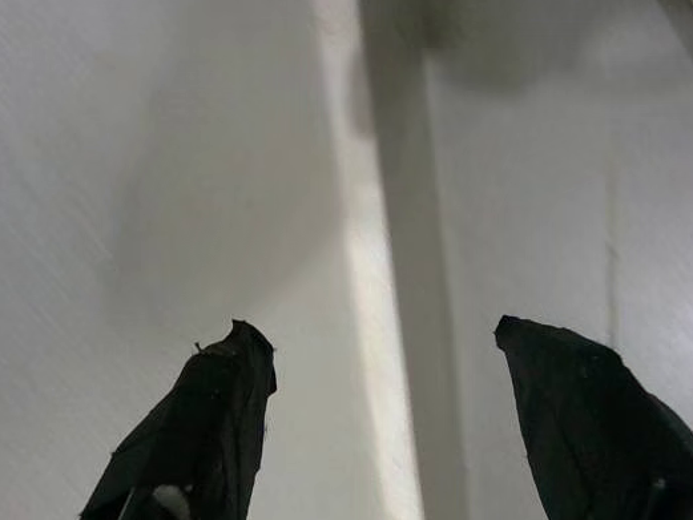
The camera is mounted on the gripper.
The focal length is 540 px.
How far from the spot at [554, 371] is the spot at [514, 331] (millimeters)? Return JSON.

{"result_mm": 18}

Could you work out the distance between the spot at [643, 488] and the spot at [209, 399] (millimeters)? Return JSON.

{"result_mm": 56}

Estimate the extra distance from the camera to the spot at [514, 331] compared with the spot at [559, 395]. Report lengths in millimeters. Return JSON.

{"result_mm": 20}

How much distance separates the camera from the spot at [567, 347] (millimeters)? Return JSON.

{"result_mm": 82}

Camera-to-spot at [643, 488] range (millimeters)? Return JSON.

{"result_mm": 61}

